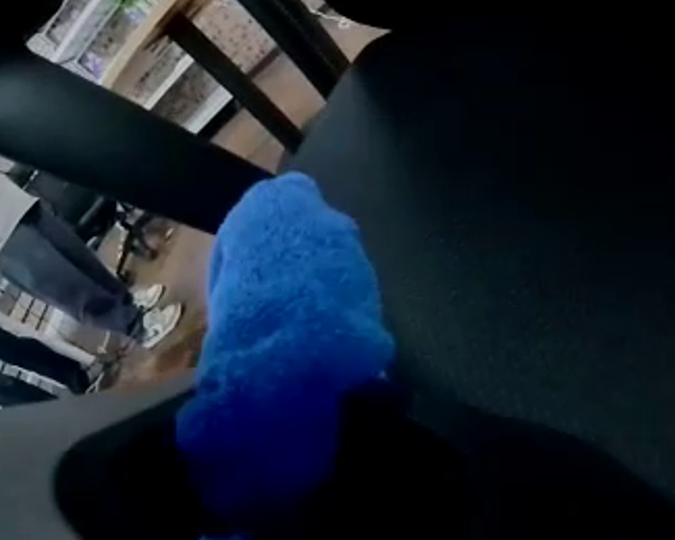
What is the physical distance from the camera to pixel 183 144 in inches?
6.46

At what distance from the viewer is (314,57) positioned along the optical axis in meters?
0.442

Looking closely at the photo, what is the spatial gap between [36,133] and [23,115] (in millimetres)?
12

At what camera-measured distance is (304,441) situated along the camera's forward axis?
0.256 feet

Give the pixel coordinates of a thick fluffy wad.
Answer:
[281, 300]

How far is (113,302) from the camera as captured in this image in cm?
117.2

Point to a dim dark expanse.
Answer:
[642, 206]

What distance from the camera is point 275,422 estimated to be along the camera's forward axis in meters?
0.075

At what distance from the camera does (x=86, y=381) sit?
133.7 cm

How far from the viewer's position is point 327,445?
0.080 m

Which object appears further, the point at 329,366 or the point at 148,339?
the point at 148,339

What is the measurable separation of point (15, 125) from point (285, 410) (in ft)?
0.598

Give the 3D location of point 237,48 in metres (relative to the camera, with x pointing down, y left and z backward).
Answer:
(-1.905, 0.805, -2.190)

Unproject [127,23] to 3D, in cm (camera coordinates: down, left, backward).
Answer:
(-200.7, 167.0, -170.7)

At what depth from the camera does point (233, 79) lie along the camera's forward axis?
73.2cm

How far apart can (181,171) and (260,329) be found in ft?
0.451

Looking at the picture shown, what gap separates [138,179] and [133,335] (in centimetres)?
134.3
